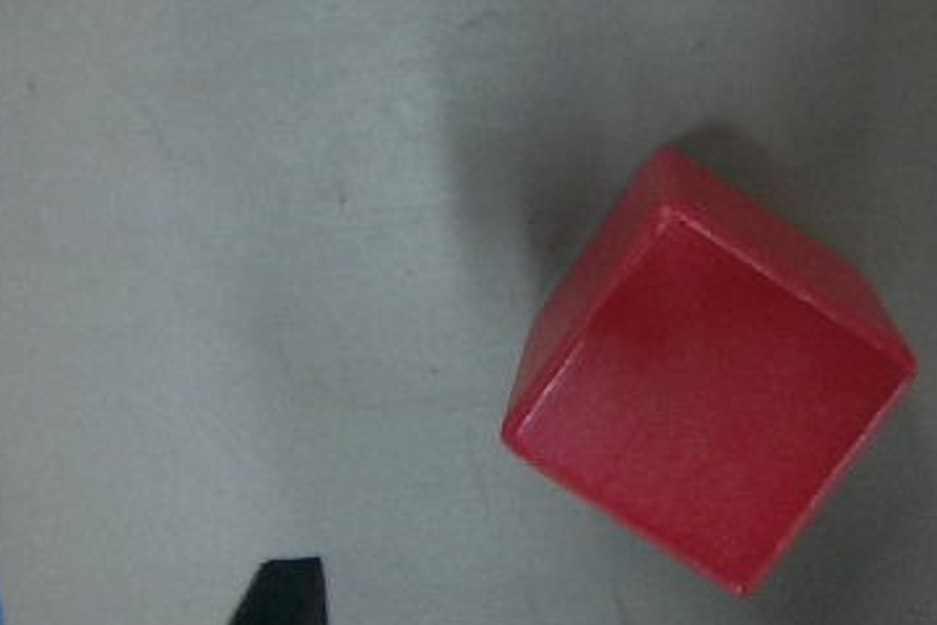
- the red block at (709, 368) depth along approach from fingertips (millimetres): 30
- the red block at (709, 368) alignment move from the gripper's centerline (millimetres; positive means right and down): (5, -20)
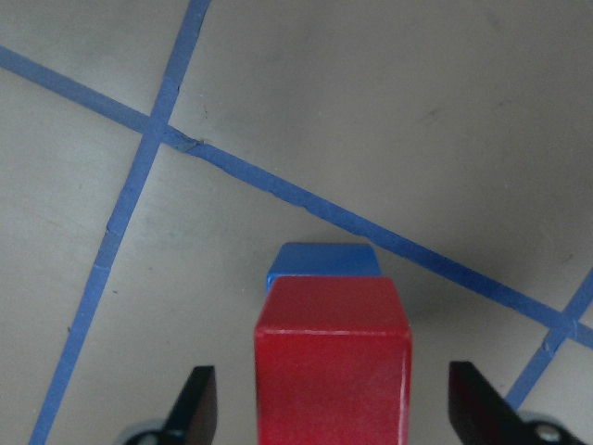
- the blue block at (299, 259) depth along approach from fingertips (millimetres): 43
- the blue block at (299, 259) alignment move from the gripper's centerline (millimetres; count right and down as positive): (-11, -36)
